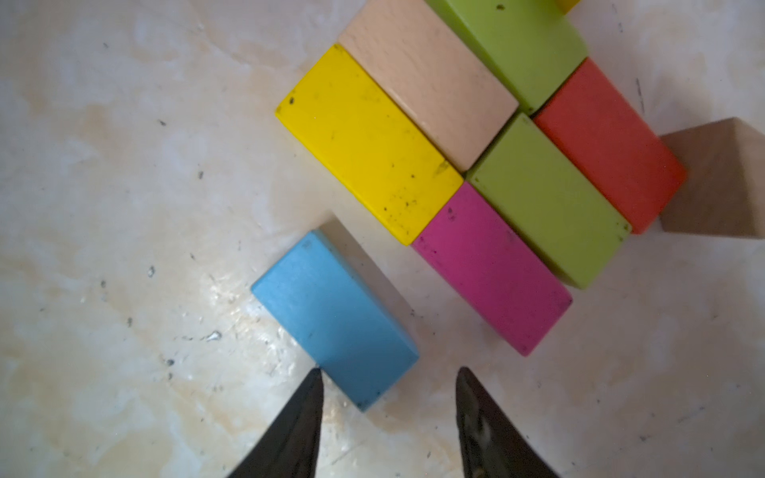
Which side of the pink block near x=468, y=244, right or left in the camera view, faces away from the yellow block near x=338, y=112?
right

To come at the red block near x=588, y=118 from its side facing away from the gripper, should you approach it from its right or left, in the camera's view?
right

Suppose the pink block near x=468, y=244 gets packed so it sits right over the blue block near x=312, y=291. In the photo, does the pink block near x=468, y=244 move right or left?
left

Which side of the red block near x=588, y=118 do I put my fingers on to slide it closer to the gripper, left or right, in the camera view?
right

